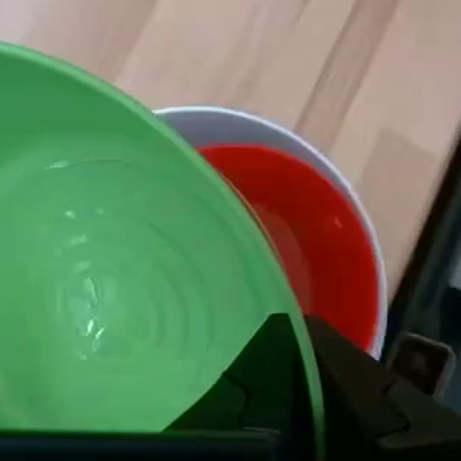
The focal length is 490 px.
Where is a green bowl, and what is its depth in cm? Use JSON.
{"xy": [32, 276], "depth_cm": 14.0}
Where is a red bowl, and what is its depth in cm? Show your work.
Position in the image: (311, 246)
Edge pixels: (255, 145), (375, 332)
Size in pixels = √((375 − 255)² + (332 − 145)²) = 222 px
Real size ≈ 10.2 cm
Distance from the camera = focal length × real size ÷ size in pixels = 490 × 10.2 ÷ 222 = 22.5 cm
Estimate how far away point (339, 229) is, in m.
0.232
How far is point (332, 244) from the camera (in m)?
0.236
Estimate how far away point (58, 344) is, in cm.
14.3
